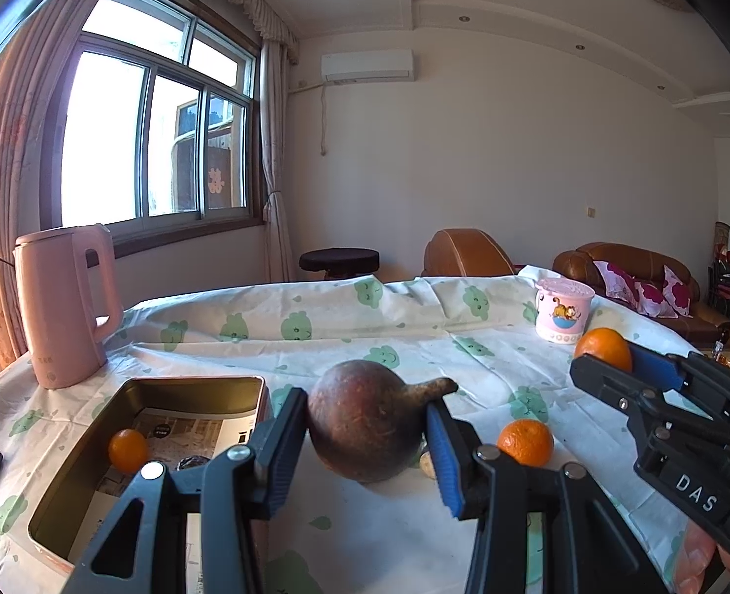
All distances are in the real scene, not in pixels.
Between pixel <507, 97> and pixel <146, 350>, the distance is two hundred ninety-three centimetres.
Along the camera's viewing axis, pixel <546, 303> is forty centimetres out.
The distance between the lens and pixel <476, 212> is two hundred thirty-six centimetres.
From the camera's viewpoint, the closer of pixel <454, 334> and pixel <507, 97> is pixel <454, 334>.
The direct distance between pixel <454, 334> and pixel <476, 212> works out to two hundred twenty-three centimetres.
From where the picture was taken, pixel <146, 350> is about thirty-four centimetres away.
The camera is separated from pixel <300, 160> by two hundred forty-two centimetres.
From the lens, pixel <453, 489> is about six centimetres away.
